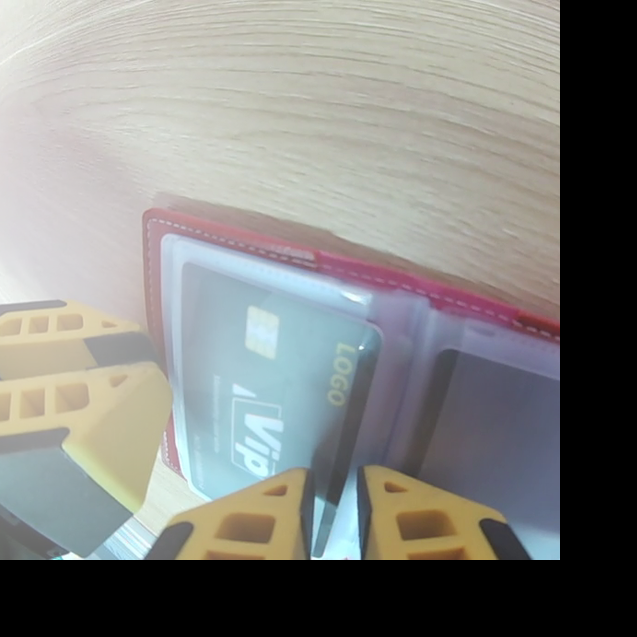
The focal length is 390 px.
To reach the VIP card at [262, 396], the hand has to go left.
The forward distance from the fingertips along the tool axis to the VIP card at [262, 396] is 1.6 cm.
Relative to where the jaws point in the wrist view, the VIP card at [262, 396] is 1.6 cm up.
